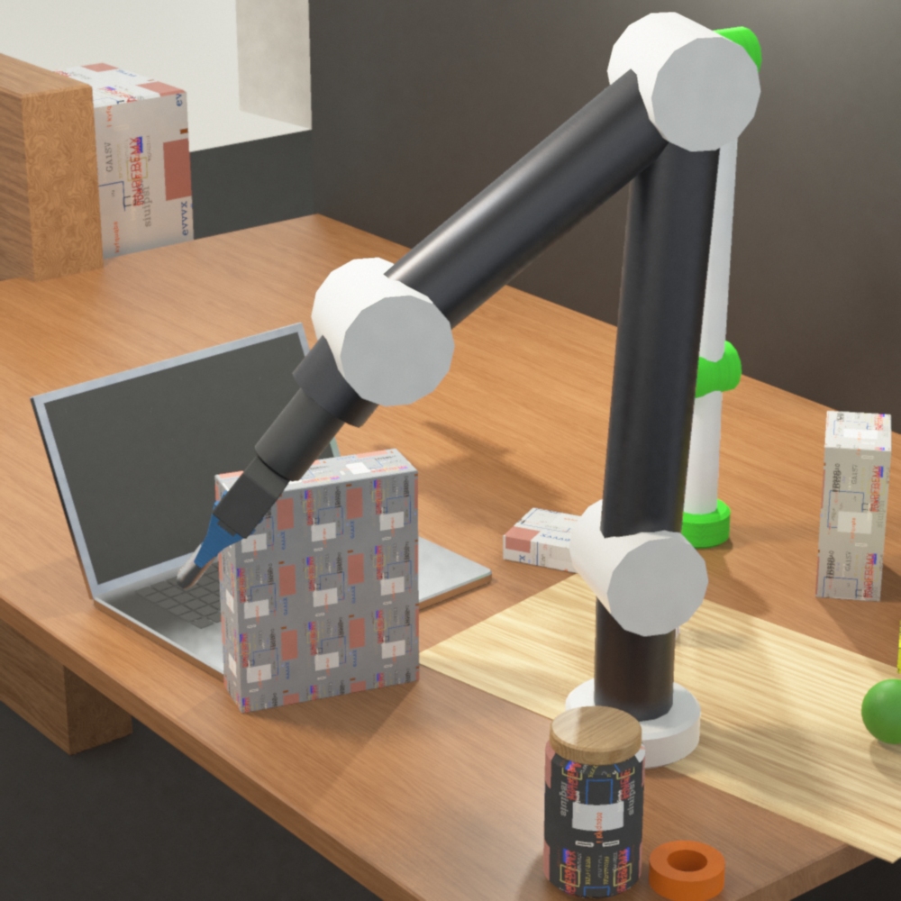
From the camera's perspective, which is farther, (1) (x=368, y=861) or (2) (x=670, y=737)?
(2) (x=670, y=737)

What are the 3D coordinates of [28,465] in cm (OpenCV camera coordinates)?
(-48.3, 1.7, 258.6)

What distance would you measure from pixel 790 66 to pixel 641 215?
943mm

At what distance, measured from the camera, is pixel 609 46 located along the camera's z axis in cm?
291.2

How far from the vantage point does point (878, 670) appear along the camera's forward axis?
2.114 m

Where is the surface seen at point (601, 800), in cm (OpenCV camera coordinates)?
(11.5, 26.7, 172.5)

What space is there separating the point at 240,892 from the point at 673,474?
1495mm

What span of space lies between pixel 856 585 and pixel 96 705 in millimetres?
1600

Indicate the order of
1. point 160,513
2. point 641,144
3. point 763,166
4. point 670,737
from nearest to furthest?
point 641,144, point 670,737, point 160,513, point 763,166

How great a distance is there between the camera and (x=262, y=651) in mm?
2027

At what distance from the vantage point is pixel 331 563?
2021mm

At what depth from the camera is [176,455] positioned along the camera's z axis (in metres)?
2.318

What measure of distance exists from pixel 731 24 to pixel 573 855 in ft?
4.291

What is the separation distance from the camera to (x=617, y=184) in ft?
5.786

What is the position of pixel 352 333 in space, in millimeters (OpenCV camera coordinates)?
(-74, -88, 1711)

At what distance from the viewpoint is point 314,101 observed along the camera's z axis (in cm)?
347.2

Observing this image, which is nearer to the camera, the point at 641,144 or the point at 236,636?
the point at 641,144

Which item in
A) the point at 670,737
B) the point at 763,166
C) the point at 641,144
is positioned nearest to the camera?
the point at 641,144

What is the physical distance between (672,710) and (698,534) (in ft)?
1.373

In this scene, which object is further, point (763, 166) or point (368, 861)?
point (763, 166)

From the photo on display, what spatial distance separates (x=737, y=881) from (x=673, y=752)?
18.2 cm

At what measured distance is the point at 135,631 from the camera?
7.204 feet

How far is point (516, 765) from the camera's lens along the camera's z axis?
1956 mm
